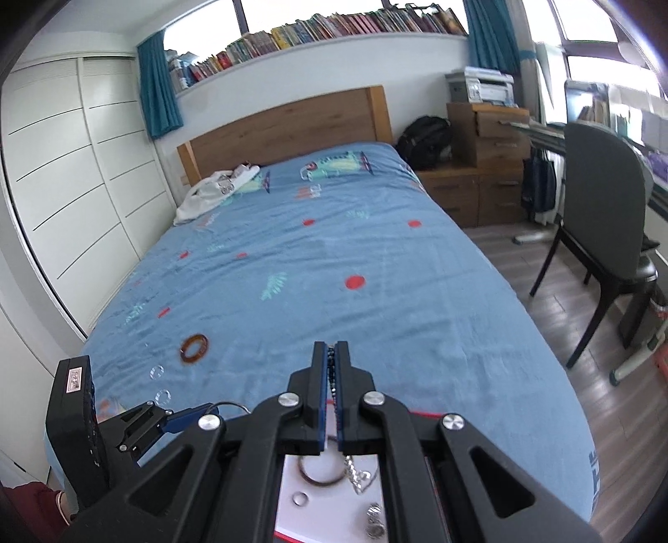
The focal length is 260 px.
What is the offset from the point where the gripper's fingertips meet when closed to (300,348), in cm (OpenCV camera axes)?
(-5.4, 8.4, 31.4)

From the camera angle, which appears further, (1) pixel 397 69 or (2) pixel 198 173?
(2) pixel 198 173

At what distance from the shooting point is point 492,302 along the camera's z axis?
423 millimetres

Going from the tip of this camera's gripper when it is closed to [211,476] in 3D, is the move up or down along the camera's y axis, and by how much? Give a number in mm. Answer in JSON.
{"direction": "down", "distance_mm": 16}

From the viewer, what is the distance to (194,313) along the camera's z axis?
23.42 inches

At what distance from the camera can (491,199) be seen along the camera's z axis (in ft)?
4.581

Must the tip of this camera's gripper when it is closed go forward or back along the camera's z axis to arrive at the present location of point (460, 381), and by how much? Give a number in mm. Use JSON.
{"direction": "forward", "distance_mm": 187}

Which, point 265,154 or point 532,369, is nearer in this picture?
point 532,369

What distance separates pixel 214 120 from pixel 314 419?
2.044 metres

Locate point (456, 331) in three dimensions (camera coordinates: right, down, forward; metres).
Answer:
(0.212, 0.085, 0.387)

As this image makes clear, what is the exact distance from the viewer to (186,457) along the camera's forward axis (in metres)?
0.053

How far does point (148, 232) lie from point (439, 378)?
77.59 inches

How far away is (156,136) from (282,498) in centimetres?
226.8

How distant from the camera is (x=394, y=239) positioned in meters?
0.678

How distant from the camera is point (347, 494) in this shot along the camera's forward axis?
23.8 cm

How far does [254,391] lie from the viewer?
0.383 m

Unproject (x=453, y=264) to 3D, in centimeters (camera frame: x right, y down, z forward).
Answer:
(28.2, -3.8, 54.0)

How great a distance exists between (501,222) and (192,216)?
6.675 ft

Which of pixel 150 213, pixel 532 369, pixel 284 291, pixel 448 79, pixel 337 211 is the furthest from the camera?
pixel 150 213

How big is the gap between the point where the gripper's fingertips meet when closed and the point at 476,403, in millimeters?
283

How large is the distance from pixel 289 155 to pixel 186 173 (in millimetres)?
857

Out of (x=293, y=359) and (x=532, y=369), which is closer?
(x=532, y=369)

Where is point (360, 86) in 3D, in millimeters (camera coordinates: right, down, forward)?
(200, -1293, 1339)

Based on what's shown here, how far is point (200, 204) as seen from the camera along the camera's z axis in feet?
4.504

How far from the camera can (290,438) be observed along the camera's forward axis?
0.067m

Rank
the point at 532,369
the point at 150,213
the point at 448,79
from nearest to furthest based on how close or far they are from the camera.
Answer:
the point at 532,369, the point at 448,79, the point at 150,213

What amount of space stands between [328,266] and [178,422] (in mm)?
508
